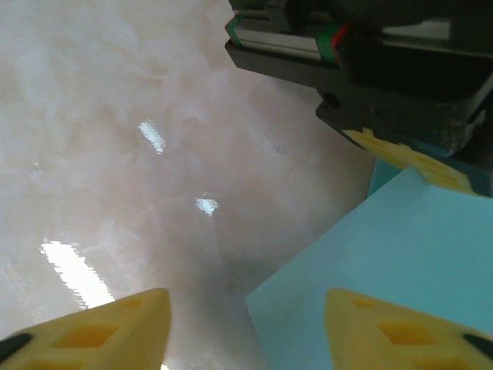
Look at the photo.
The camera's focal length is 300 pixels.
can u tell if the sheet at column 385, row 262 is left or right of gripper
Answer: Right.
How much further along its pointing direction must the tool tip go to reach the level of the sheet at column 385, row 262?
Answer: Around 37 mm.
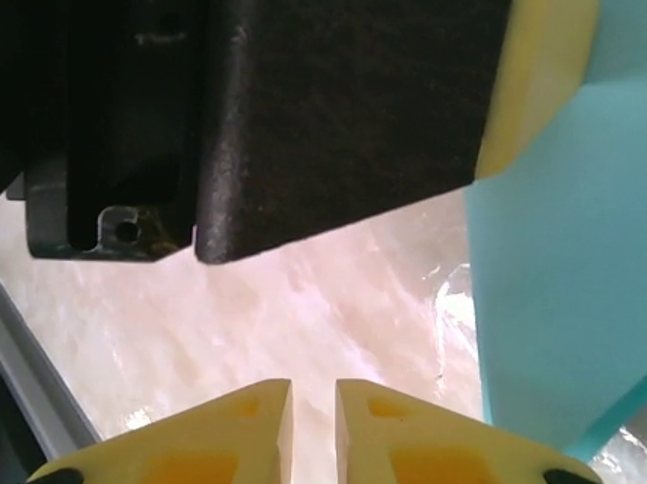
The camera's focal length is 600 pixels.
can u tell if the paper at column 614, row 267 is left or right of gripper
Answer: Right.
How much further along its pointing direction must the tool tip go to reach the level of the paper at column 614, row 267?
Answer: Around 16 mm.
